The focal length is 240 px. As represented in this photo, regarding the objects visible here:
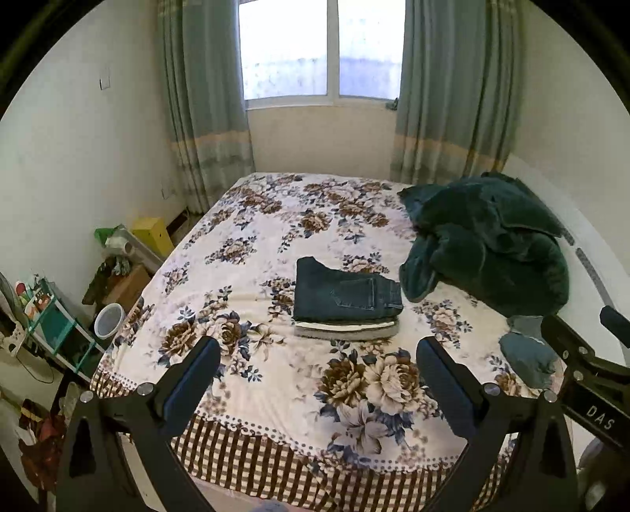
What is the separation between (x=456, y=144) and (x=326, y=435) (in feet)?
6.482

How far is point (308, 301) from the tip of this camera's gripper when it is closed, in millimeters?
604

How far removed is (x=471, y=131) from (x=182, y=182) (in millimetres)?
2753

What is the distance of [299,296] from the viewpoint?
0.739 meters

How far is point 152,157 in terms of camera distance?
1.747 meters

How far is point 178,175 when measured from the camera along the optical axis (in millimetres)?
2188

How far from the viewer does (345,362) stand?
0.720 metres

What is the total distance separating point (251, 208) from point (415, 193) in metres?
1.005

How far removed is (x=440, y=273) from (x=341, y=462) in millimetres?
803

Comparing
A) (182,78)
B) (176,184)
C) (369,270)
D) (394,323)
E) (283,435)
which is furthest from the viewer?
(176,184)

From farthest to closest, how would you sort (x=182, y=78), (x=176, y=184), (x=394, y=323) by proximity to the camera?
(x=176, y=184) → (x=182, y=78) → (x=394, y=323)

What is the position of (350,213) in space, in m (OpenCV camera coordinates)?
(0.213, -0.297, 1.339)

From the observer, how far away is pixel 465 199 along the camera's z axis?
0.828 meters

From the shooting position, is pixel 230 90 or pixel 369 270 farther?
pixel 230 90

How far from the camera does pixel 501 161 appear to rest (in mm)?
1338

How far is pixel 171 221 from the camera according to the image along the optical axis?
222.8 centimetres

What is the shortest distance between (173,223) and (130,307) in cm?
116.3

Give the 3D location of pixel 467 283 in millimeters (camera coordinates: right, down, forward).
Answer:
(638, 71, 847)

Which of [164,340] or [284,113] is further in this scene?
[284,113]

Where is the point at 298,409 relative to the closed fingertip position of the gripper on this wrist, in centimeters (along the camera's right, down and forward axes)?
(-4.0, 37.9, 48.0)

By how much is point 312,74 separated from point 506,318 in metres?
2.150

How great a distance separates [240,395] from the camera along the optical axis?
2.089 ft

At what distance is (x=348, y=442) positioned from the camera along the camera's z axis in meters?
0.534

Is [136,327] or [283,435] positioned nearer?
[283,435]

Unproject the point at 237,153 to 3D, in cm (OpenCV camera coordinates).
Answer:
(-67.8, -101.8, 194.0)

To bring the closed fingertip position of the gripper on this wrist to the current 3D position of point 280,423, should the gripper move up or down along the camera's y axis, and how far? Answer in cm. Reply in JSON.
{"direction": "down", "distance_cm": 41.1}

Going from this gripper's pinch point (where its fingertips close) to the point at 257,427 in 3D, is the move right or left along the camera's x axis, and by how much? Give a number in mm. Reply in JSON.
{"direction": "left", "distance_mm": 158}
